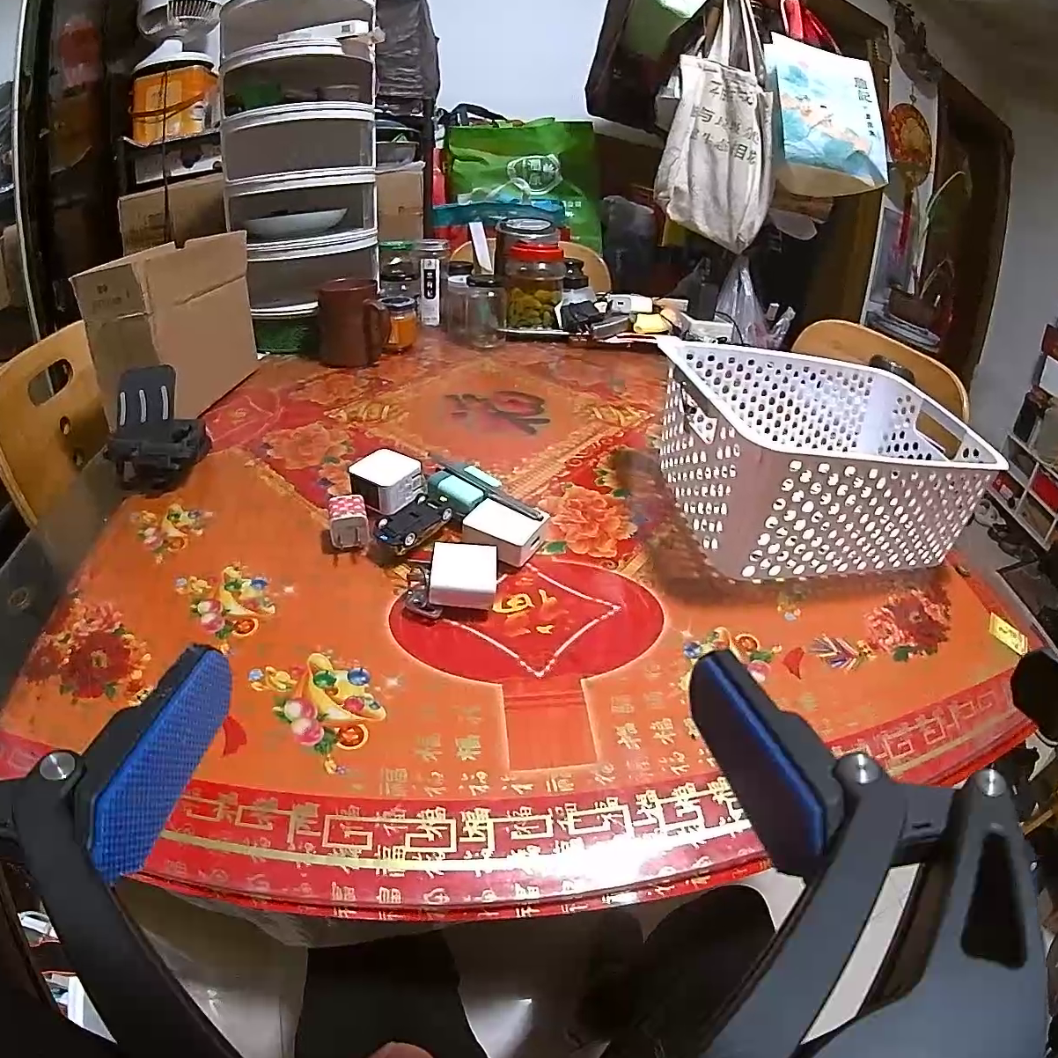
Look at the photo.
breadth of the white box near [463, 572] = 0.044 m
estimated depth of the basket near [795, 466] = 0.287 m
